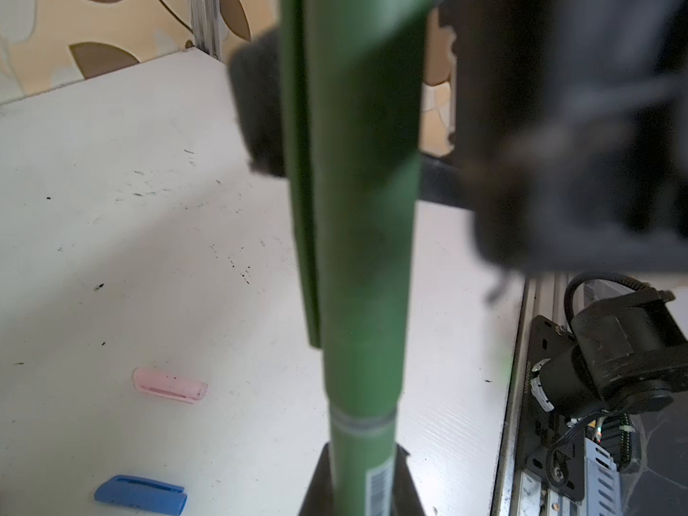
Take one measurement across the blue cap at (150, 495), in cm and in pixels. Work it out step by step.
Physical size ≈ 5.8 cm
Edges: (100, 485), (185, 502)
Size in pixels = sqrt((185 - 100)^2 + (502 - 485)^2) = 87 px
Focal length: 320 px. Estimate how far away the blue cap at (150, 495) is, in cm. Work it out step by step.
Distance from the camera = focal length * physical size / size in pixels = 320 * 5.8 / 87 = 21.3 cm
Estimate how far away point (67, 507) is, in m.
0.217
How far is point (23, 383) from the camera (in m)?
0.248
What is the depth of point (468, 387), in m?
0.355
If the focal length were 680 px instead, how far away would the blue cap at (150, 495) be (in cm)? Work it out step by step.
Distance from the camera = focal length * physical size / size in pixels = 680 * 5.8 / 87 = 45.3 cm
